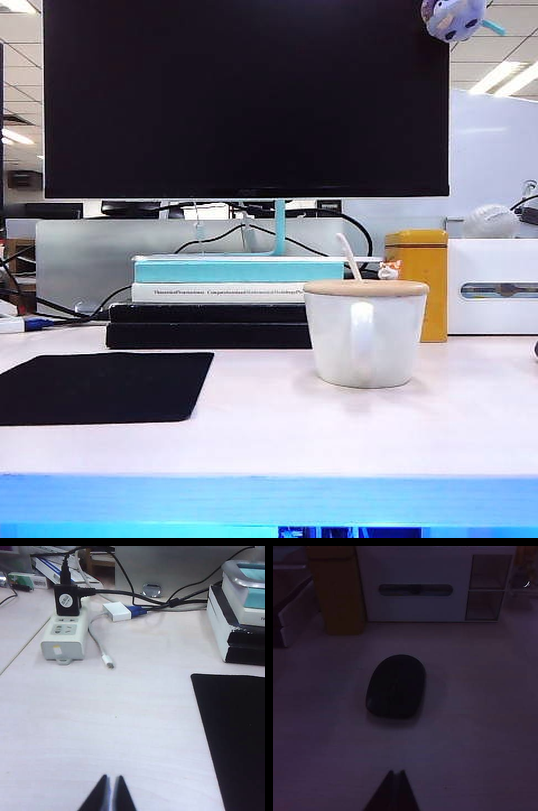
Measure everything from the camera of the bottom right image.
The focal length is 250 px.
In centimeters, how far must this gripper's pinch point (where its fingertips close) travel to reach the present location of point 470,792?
13.6

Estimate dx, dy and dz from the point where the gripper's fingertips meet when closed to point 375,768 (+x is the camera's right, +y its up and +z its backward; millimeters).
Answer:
(-23, -44, -130)

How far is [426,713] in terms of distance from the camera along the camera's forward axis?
10.84 inches

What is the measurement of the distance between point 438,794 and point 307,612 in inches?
14.89

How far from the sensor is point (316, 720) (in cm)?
27.4

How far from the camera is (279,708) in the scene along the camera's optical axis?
291mm

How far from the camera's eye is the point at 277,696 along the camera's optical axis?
30.6 centimetres

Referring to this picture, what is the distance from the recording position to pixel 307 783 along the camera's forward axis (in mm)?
219

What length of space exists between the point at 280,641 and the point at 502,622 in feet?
1.195

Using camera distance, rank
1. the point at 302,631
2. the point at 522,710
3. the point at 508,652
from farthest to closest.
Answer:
the point at 302,631 → the point at 508,652 → the point at 522,710

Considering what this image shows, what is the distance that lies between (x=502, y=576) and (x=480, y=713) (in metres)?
0.238

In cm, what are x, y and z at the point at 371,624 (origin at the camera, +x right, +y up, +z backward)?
(-6.0, 9.6, -44.6)

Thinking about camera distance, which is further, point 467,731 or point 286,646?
point 286,646

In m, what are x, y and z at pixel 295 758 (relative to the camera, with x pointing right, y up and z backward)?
(-0.102, -0.074, -0.239)

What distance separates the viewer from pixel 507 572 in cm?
38.0

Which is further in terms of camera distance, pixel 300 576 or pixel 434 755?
pixel 300 576

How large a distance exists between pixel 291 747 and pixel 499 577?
36.7cm

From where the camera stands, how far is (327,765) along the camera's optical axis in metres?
0.232

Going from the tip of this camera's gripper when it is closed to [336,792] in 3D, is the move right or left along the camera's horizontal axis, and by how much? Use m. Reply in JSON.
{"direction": "left", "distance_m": 0.053}

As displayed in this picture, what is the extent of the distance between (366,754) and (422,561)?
0.943ft

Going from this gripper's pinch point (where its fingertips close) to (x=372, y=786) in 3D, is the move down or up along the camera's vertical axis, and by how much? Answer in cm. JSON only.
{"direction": "down", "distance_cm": 5.3}

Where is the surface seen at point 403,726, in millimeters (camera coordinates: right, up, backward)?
(-3, -50, -263)

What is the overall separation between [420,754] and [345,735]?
7.8cm

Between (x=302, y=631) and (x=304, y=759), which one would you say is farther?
(x=302, y=631)

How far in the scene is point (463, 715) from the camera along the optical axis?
10.67 inches

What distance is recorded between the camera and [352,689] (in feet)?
1.023

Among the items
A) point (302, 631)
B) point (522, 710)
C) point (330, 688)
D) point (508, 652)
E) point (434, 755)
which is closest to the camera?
point (434, 755)
